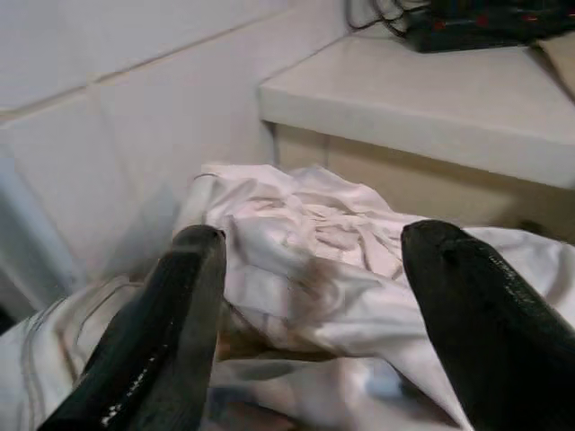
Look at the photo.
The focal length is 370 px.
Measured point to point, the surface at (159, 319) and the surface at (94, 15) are 0.198 m apart.
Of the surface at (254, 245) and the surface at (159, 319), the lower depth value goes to the surface at (159, 319).
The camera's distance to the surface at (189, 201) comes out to 0.218 m.
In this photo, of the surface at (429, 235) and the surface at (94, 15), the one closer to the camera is the surface at (429, 235).
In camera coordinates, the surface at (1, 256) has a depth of 0.202 m.
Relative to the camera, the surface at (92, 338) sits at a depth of 0.154 m.
